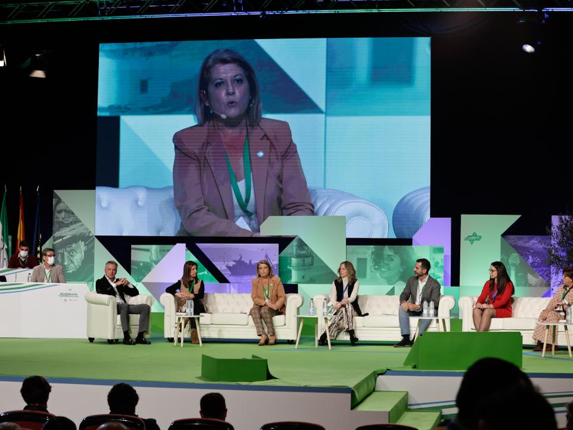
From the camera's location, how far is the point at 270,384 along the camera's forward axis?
34.0ft

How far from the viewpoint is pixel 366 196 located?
21473 mm

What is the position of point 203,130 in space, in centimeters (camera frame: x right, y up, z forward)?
(-115, 117, 2211)

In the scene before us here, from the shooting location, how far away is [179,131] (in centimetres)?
2221

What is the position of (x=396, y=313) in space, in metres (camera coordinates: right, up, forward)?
(1.31, -1.16, 18.92)

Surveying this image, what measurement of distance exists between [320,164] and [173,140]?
85.1 inches

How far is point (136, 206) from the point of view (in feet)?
73.2

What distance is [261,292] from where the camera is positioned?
18507 mm

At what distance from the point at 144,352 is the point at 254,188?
19.6 feet

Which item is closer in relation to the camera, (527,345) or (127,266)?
(527,345)

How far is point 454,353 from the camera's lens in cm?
1265

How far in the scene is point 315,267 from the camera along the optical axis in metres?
21.7

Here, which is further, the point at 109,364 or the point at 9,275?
the point at 9,275

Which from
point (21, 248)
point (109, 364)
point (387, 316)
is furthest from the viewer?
point (21, 248)

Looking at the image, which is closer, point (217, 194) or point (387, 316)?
point (387, 316)

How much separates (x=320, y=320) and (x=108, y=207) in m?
4.98

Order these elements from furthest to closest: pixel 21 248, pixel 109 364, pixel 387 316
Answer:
pixel 21 248 → pixel 387 316 → pixel 109 364

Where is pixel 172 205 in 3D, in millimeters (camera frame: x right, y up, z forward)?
(-1587, 127, 22161)

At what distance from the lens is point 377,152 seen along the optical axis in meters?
21.4

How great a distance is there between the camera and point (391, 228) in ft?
70.0

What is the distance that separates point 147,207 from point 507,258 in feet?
16.6

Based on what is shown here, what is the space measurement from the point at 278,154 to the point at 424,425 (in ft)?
37.9

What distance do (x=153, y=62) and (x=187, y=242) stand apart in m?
2.58
